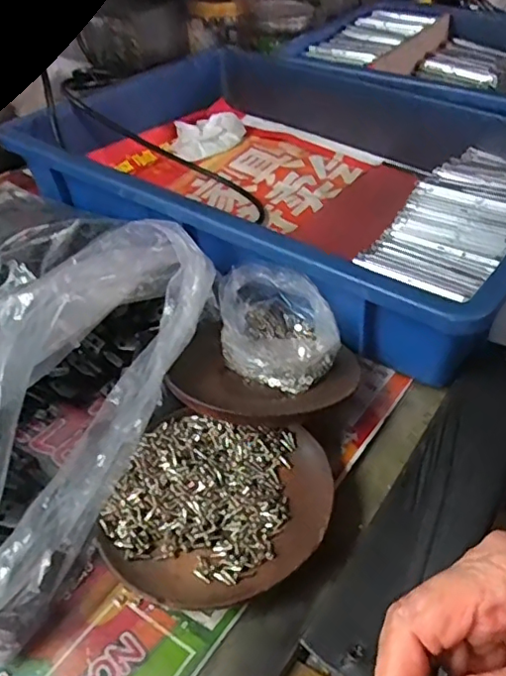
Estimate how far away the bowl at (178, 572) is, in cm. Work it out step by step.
Edge pixels: (114, 574), (327, 455)
Physical size: about 12.3 cm
Size in the image = sqrt((327 - 114)^2 + (574 - 455)^2) = 244 px
Focal length: about 570 px
Depth = focal length * physical size / size in the image = 570 * 12.3 / 244 = 28.7 cm
